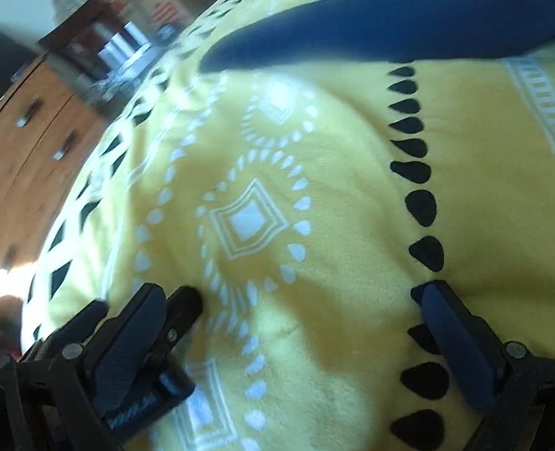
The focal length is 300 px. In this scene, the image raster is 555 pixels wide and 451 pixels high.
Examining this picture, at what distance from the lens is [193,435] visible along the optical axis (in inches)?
4.26

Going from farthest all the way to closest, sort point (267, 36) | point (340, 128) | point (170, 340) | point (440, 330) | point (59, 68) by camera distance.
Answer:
1. point (59, 68)
2. point (267, 36)
3. point (340, 128)
4. point (170, 340)
5. point (440, 330)

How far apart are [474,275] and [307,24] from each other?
28.5 cm

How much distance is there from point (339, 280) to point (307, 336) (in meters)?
0.027

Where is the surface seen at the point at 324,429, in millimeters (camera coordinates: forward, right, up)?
(92, 16, -77)

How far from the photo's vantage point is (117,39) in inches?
41.90

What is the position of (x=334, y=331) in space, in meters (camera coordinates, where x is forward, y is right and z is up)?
(0.112, 0.022, -0.043)

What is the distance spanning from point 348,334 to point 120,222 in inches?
8.40

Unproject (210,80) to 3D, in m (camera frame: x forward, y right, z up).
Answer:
(0.306, -0.079, 0.164)

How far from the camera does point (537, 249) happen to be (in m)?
0.079

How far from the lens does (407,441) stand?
0.076m

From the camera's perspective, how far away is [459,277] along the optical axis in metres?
0.096

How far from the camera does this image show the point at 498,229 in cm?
9.1

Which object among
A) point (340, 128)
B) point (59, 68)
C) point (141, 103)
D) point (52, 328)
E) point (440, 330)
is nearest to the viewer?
point (440, 330)

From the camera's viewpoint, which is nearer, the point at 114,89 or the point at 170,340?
the point at 170,340

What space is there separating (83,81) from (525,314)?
1595mm

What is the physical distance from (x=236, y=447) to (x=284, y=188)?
12.9 centimetres

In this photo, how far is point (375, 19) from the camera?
0.697ft

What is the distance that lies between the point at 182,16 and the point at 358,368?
1.540m

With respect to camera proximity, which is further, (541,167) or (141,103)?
(141,103)

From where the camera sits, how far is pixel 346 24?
227mm

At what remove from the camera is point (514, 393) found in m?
0.045

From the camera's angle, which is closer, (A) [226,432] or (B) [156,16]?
(A) [226,432]
